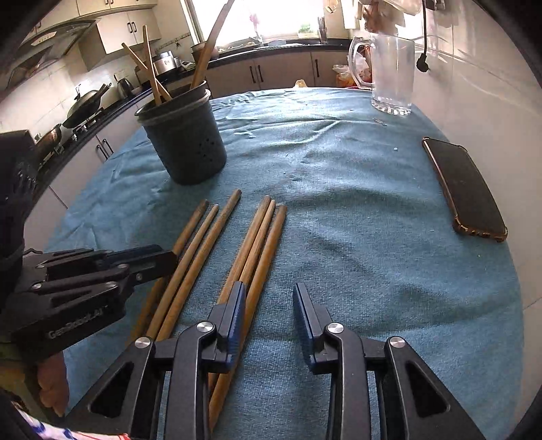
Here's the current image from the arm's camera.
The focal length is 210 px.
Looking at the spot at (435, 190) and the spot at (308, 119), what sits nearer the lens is the spot at (435, 190).
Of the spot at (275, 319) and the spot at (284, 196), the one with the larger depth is the spot at (284, 196).
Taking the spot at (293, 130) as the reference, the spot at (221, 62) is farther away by 75.0 cm.
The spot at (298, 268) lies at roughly 14.0 cm from the camera.
